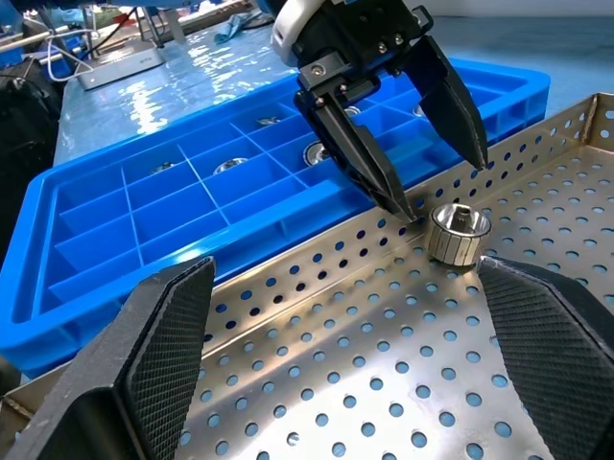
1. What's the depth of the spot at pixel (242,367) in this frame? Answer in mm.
~204 millimeters
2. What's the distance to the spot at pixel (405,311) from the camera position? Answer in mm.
~207 millimeters
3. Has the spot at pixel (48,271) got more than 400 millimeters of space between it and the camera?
no
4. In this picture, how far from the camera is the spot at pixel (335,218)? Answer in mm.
~223 millimeters
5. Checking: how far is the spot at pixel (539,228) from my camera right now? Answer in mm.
~230 millimeters
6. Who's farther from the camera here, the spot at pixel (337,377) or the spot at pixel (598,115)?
the spot at pixel (598,115)
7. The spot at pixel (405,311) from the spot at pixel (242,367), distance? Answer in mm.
~94 millimeters
